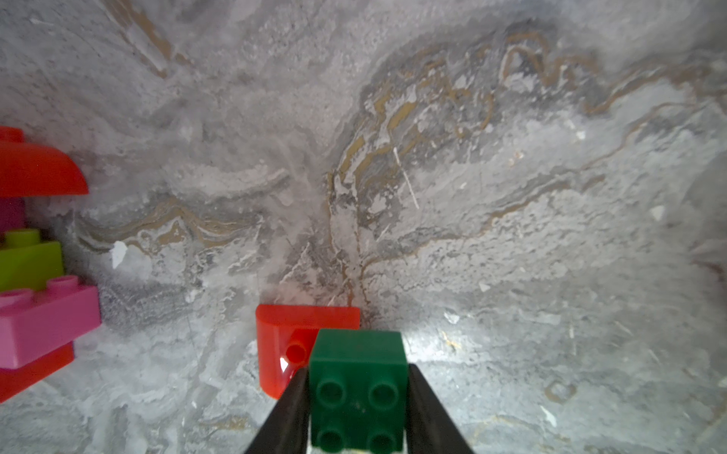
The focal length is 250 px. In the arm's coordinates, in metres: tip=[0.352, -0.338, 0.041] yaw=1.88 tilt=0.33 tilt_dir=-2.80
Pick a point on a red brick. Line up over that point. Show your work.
Red brick: at (275, 345)
Where the gripper would land: (357, 376)
Gap right in the picture ~ -0.034 m
Gap up in the picture ~ 0.006 m
Picture right, in the arm's axes = (cos(yaw), sin(yaw)) = (cos(1.88), sin(1.88)) = (-0.304, 0.953)
Picture up, in the arm's axes = (-sin(yaw), cos(yaw)) = (-0.953, -0.304)
Move = gap right * picture right + gap up * picture up = -0.034 * (-0.304, 0.953) + 0.006 * (-0.953, -0.304) = (0.005, -0.034) m
New position = tip + move = (0.352, -0.338) + (0.005, -0.034) = (0.357, -0.372) m
Distance to move = sqrt(0.005**2 + (-0.034)**2) = 0.034 m
Lined up to begin with (within 0.02 m)? 0.034 >= 0.02, so no
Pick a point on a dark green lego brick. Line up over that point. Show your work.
Dark green lego brick: at (358, 366)
Where the gripper would land: (357, 376)
Gap right in the picture ~ 0.000 m
Gap up in the picture ~ 0.013 m
Picture right, in the arm's axes = (cos(yaw), sin(yaw)) = (cos(1.88), sin(1.88)) = (-0.304, 0.953)
Picture up, in the arm's axes = (-sin(yaw), cos(yaw)) = (-0.953, -0.304)
Move = gap right * picture right + gap up * picture up = 0.000 * (-0.304, 0.953) + 0.013 * (-0.953, -0.304) = (-0.012, -0.004) m
New position = tip + move = (0.352, -0.338) + (-0.012, -0.004) = (0.340, -0.342) m
Distance to move = sqrt((-0.012)**2 + (-0.004)**2) = 0.013 m
Lined up to begin with (within 0.02 m)? 0.013 < 0.02, so yes
